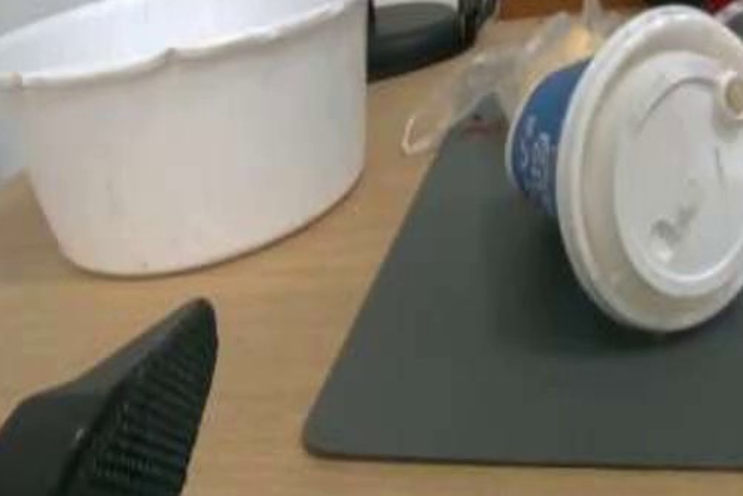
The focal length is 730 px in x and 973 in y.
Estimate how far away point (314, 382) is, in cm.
29.5
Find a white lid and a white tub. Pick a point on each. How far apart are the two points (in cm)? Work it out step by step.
White lid: at (672, 149), depth ≈ 25.4 cm
White tub: at (191, 112), depth ≈ 35.1 cm
Offset in the image plane ≈ 20.4 cm
Depth offset = 35.1 − 25.4 = 9.7 cm
Distance = √(offset in the image plane² + depth offset²) = √(20.4² + 9.7²) = 22.6 cm
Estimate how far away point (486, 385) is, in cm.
27.2
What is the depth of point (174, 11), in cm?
52.6
